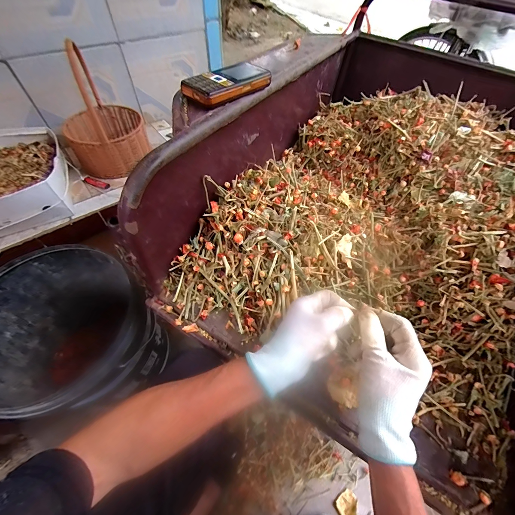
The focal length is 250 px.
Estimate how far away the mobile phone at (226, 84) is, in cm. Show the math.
Edges: (185, 96), (270, 72)
Physical size across the line of sight ≈ 12.6 cm
Size in pixels = √((270 - 185)² + (96 - 72)²) = 88 px
Distance = focal length · physical size / size in pixels = 250 · 12.6 / 88 = 35.8 cm
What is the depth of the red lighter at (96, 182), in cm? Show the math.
Edges: (83, 178), (109, 188)
Physical size across the line of sight ≈ 8.7 cm
Size in pixels = √((109 - 83)² + (188 - 178)²) = 28 px
Distance = focal length · physical size / size in pixels = 250 · 8.7 / 28 = 77.7 cm
